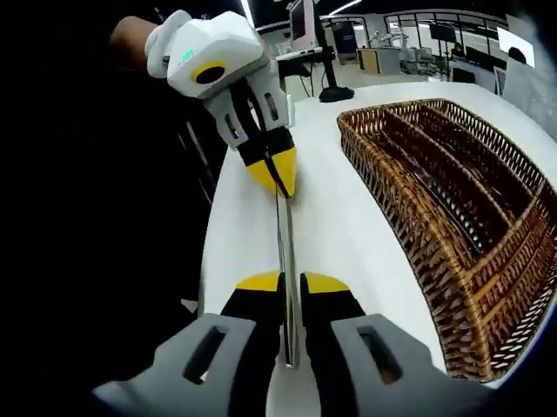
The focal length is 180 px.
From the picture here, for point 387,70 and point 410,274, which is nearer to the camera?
point 410,274

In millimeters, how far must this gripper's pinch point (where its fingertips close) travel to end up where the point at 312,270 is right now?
27

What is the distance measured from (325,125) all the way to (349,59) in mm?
6314

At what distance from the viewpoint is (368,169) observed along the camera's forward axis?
187 mm

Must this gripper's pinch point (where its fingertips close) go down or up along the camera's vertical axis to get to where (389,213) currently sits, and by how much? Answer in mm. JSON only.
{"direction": "up", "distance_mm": 37}

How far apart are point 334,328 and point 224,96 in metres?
0.181

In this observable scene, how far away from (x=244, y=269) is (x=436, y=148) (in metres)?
0.244

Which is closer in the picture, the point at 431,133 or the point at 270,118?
the point at 270,118

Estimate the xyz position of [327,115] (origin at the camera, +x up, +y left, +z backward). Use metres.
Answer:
(0.176, -0.088, -0.377)

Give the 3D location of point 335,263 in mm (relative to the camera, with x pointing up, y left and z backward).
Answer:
(-61, -41, -149)

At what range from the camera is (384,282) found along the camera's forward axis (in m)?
0.122

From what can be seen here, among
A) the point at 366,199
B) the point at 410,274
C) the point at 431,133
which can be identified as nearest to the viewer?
the point at 410,274

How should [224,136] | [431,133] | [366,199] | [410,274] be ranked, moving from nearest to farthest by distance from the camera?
[410,274]
[224,136]
[366,199]
[431,133]

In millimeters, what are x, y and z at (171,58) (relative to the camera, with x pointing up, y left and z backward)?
(89, 76, -77)

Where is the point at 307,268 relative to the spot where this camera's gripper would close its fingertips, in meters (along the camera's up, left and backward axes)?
(-0.011, -0.006, -0.025)

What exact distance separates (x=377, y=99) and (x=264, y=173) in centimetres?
40.8

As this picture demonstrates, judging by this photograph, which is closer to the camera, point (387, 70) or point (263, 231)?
point (263, 231)

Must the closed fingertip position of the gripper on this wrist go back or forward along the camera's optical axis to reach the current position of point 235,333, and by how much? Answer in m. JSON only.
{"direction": "back", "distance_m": 0.077}

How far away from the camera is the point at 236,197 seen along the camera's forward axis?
0.251 meters

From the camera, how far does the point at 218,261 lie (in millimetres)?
180

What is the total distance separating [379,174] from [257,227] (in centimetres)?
14.2

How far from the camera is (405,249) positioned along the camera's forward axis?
132 mm

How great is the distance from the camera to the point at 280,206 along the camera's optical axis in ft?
0.702

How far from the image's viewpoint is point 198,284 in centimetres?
16.6

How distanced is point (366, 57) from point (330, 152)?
202.82 inches

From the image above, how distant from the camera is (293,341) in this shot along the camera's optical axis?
10.5 cm

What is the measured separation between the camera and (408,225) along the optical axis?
0.124 m
